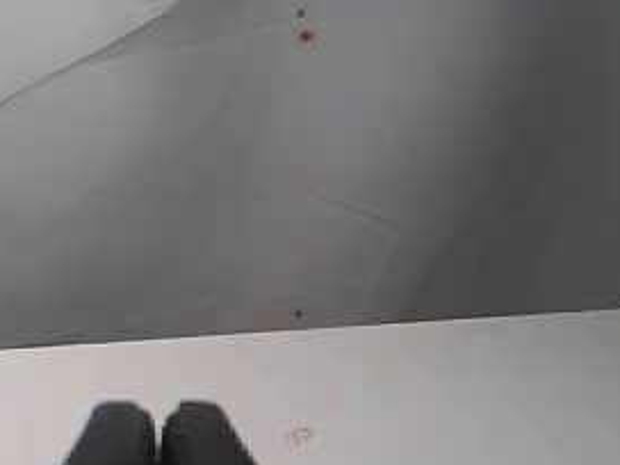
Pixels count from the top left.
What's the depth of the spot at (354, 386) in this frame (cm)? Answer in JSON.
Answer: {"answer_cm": 61.8}
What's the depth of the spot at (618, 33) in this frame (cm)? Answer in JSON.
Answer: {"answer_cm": 90.2}
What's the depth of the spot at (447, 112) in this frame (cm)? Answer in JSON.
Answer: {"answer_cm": 90.5}
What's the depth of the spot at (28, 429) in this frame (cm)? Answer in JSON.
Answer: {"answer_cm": 58.0}
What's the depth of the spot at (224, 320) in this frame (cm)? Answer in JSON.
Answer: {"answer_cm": 94.8}
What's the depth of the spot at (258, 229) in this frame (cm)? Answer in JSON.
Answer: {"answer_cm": 92.0}
